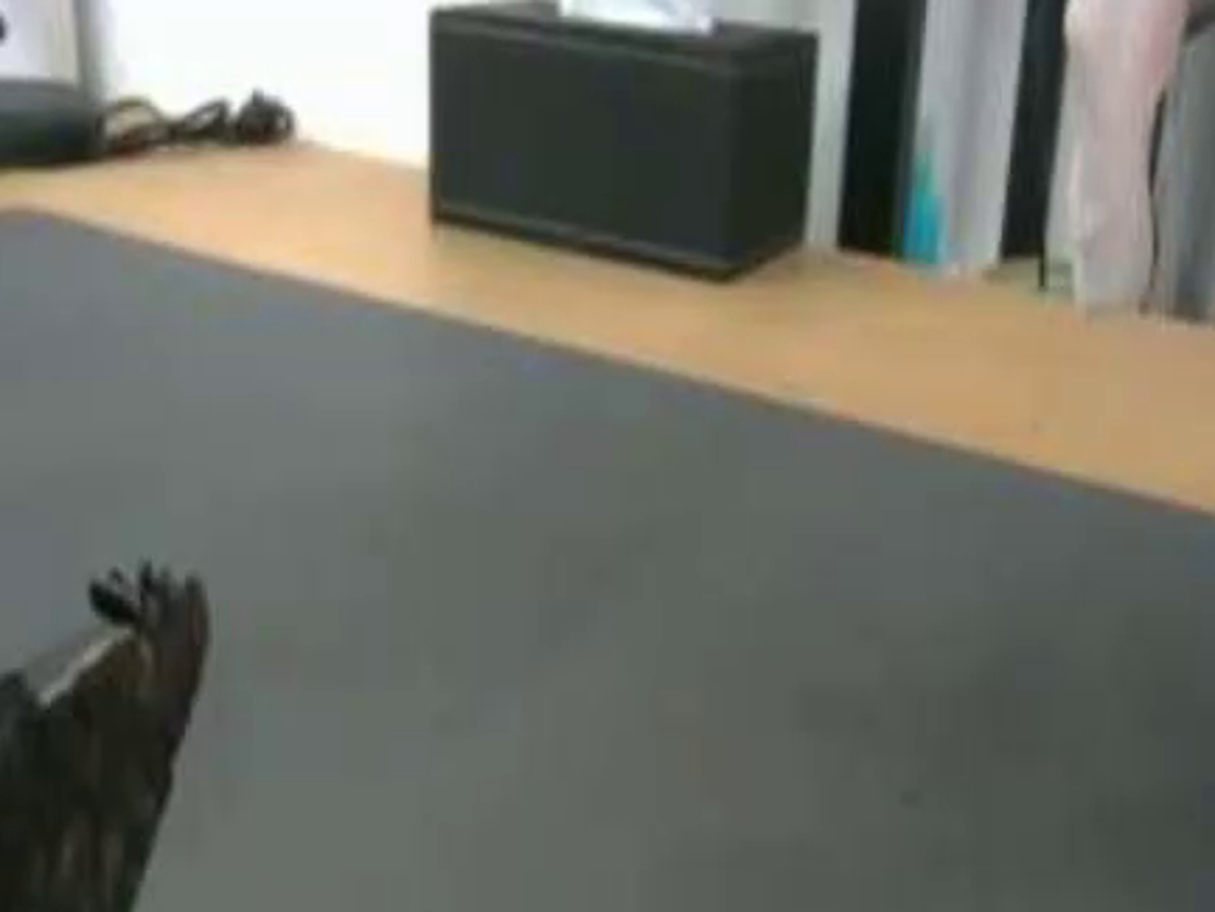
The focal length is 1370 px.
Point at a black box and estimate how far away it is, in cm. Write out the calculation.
Location: (632, 141)
Opposite edges: (432, 114), (808, 160)
Size in pixels = sqrt((808 - 432)**2 + (160 - 114)**2) = 379 px
Actual size ~ 22.3 cm
Distance = focal length * actual size / size in pixels = 1370 * 22.3 / 379 = 80.6 cm
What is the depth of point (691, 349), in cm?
65.7
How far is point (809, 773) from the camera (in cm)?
36.9
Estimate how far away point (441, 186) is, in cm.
82.1
